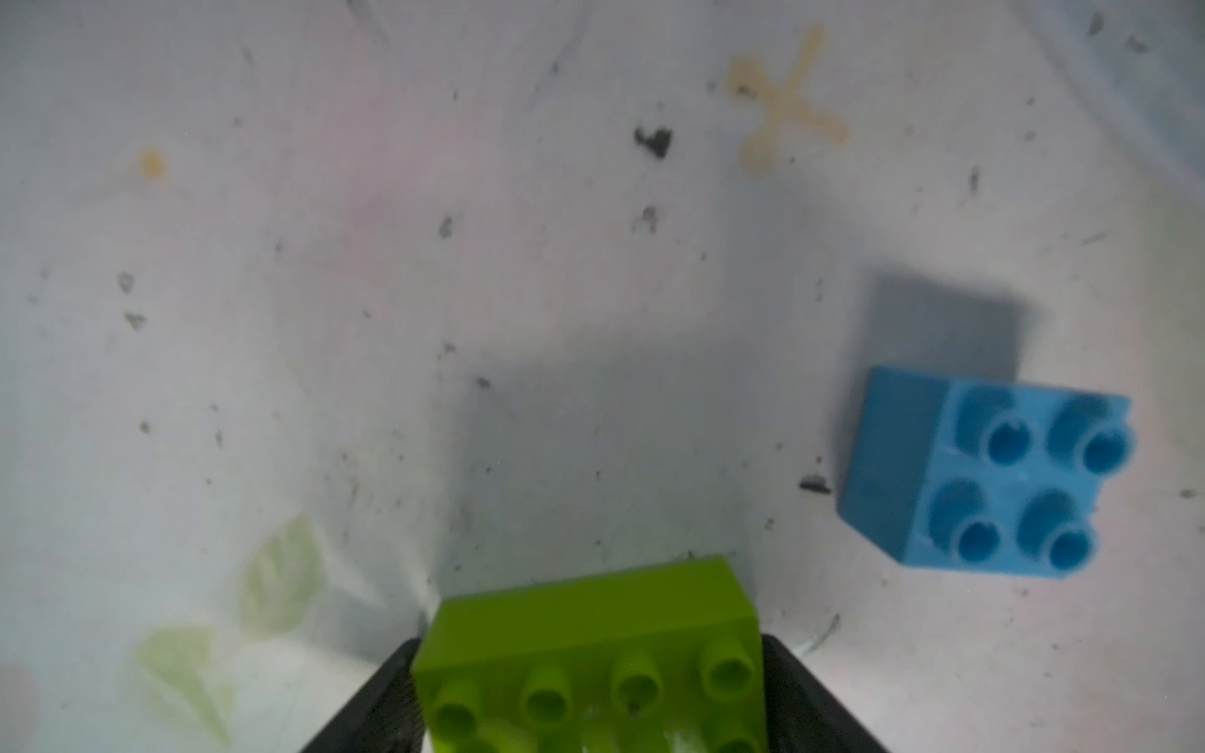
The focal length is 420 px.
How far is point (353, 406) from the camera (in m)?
0.084
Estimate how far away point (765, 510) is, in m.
0.091
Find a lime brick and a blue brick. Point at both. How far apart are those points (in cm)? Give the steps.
Lime brick: at (574, 603), depth ≈ 8.4 cm
Blue brick: at (984, 470), depth ≈ 7.2 cm
Gap across the image ≈ 7.5 cm
Depth gap = 8.4 − 7.2 = 1.2 cm
Total distance = √(gap across the image² + depth gap²) = √(7.5² + 1.2²) = 7.6 cm
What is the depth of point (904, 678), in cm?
10.1
